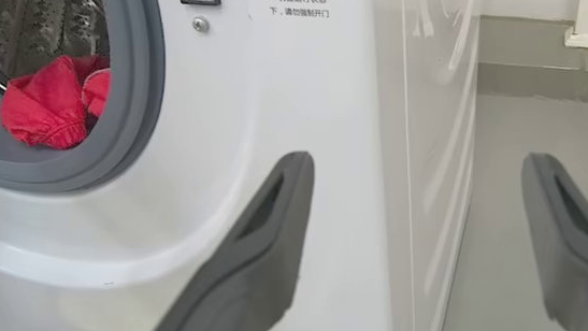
The z-distance from the camera to point <458, 263> is 72.3 centimetres.
In terms of distance to the camera, between point <481, 135> and point <148, 178> the larger belongs to point <481, 135>.
The depth of point <388, 149> is 29.2 centimetres.
Point <484, 175> lies at roughly 87.0 centimetres from the camera.
The range from the camera to point <152, 293> is 43.7 centimetres.
